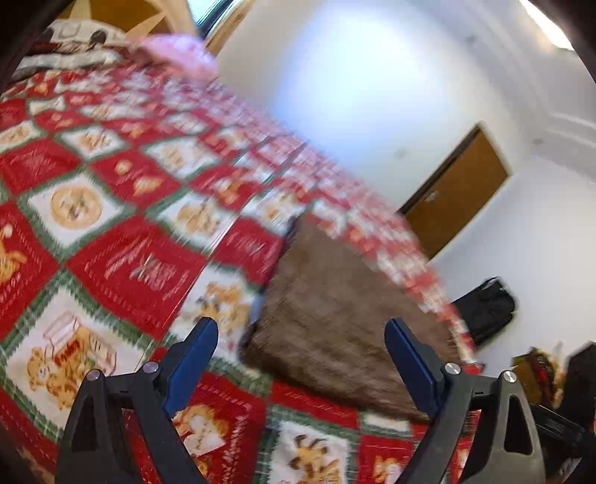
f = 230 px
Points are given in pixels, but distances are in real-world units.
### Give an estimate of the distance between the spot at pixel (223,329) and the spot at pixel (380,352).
169 mm

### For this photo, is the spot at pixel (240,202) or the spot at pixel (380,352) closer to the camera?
The spot at pixel (380,352), by the look of it.

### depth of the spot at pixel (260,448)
That's 102 mm.

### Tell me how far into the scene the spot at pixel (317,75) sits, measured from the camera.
It's roughly 1559 mm from the lens.

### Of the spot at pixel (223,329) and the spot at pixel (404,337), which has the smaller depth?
The spot at pixel (404,337).

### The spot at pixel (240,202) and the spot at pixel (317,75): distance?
About 2007 mm.

